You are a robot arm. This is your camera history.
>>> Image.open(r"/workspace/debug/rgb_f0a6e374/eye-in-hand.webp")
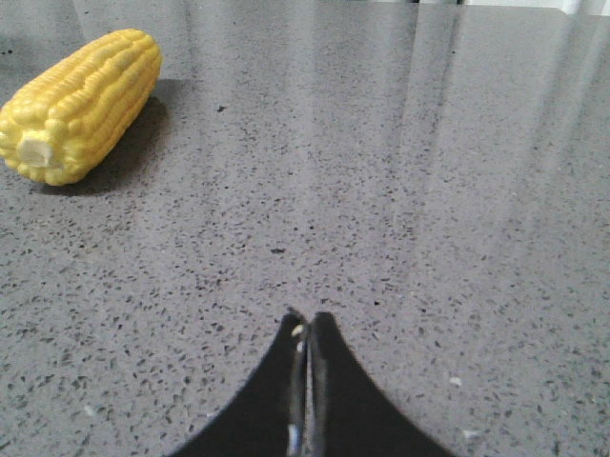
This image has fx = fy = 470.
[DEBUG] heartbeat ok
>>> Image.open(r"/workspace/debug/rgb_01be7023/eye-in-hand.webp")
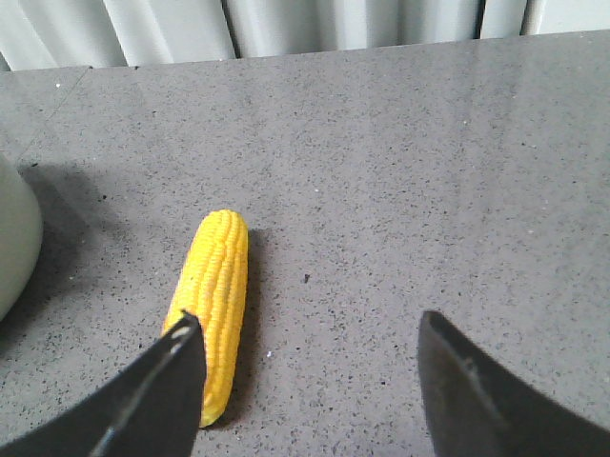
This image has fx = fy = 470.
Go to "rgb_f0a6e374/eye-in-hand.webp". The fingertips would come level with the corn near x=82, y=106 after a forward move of 5.2 inches.
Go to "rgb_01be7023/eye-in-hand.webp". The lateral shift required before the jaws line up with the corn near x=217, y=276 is 2.3 inches to the left.
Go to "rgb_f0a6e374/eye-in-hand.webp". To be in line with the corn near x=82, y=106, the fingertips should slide 4.2 inches to the left.
